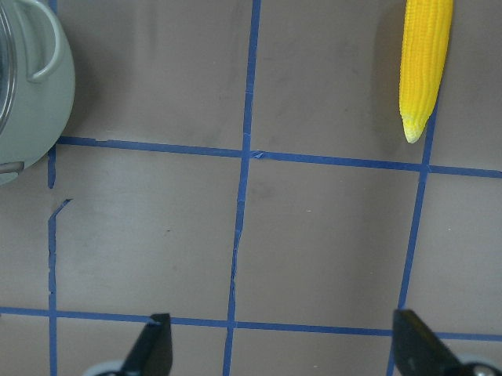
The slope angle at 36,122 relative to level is 88°.
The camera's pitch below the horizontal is 80°.
